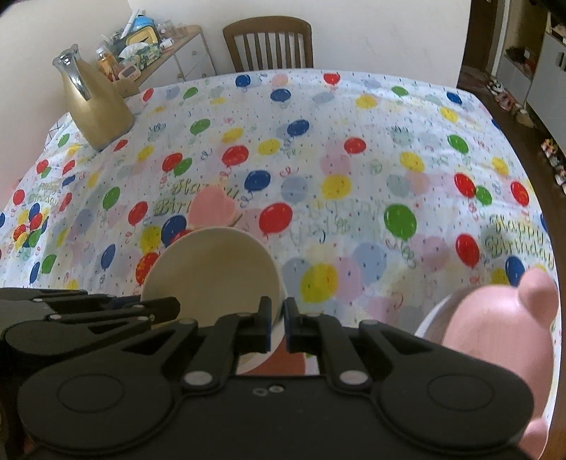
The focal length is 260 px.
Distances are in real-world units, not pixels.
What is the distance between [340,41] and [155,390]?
135.6cm

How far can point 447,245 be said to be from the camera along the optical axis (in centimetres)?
28.9

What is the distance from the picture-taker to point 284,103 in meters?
0.481

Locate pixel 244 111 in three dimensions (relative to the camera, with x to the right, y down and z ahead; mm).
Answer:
(-68, -264, 488)

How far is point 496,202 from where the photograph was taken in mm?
304

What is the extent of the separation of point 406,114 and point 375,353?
1.634ft

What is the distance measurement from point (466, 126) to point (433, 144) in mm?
127

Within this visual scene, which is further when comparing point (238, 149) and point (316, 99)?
point (316, 99)

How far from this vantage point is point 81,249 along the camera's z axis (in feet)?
1.262

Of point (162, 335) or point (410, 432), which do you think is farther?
point (162, 335)

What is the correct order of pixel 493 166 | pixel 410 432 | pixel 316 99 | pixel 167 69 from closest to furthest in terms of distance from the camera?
pixel 410 432 → pixel 493 166 → pixel 316 99 → pixel 167 69

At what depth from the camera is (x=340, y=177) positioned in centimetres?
36.3

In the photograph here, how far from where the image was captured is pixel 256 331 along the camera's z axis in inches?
3.69

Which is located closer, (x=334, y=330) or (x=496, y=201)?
(x=334, y=330)

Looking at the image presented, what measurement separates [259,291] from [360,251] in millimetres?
176

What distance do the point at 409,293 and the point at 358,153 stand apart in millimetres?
231

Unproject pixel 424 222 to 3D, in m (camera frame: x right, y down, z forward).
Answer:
(0.195, -0.024, 0.311)

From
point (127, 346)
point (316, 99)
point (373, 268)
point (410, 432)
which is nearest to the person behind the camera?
point (410, 432)

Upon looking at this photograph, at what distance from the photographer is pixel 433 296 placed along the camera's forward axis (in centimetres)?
26.4

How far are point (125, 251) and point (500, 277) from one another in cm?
54.2

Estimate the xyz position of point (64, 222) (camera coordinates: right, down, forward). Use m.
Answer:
(-0.448, -0.040, 0.419)

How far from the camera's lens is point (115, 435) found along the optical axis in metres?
0.032

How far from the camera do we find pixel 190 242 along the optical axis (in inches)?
7.09
